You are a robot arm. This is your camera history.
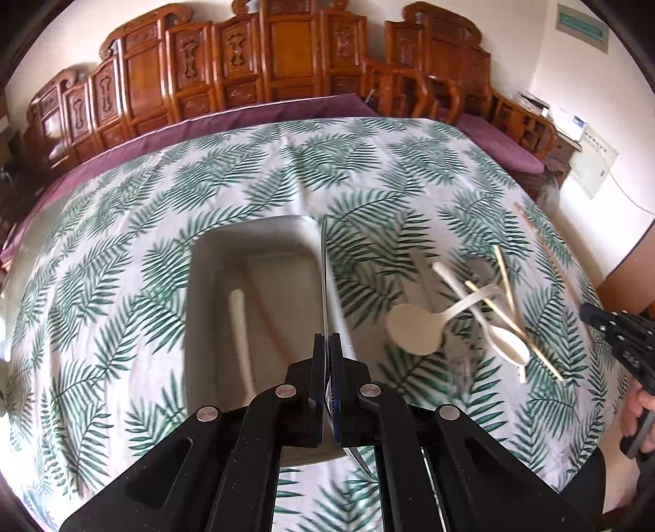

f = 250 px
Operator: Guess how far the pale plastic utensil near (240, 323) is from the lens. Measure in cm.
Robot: 22.3
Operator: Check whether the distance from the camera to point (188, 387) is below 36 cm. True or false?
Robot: true
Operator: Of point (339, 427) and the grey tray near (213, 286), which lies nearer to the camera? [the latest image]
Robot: point (339, 427)
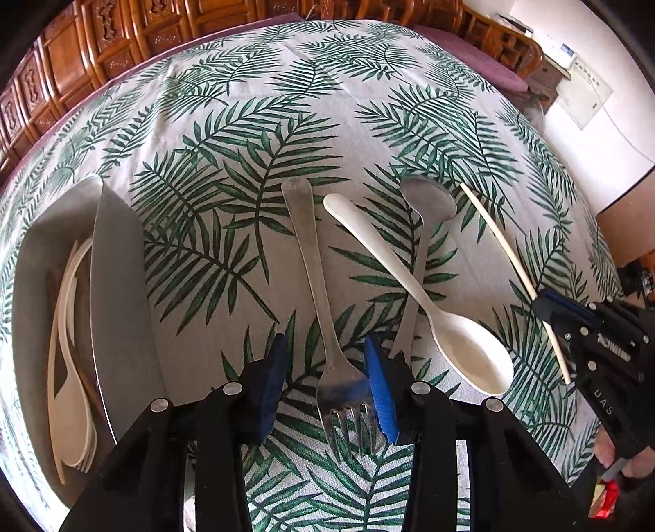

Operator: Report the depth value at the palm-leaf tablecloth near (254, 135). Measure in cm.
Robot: 17.3
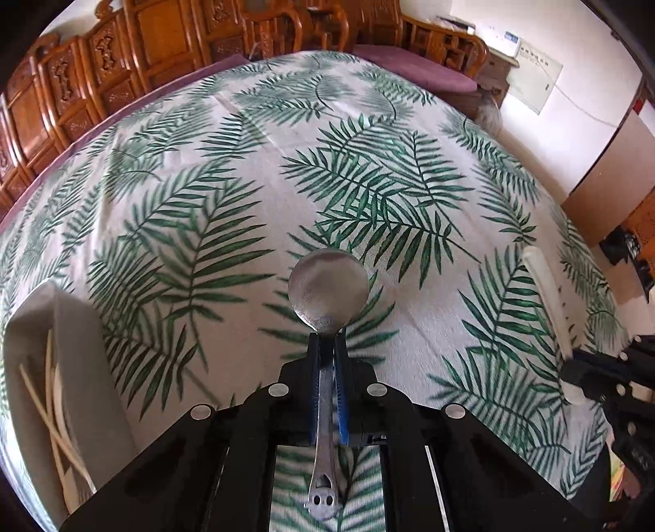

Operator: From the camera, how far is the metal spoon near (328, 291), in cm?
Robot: 13.4
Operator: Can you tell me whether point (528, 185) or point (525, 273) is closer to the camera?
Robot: point (525, 273)
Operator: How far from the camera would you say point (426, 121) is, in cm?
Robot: 25.8
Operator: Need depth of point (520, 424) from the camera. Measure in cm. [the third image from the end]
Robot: 16.9
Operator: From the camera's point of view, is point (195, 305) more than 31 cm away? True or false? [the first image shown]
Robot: false
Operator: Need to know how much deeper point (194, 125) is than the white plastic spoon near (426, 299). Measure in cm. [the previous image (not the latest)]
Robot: 4.7
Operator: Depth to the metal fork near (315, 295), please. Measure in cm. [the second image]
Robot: 13.7
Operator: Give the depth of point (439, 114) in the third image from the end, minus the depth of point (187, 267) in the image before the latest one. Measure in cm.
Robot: 55.1
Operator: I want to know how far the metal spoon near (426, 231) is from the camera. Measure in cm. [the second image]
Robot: 15.3
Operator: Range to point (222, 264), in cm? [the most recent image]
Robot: 15.9
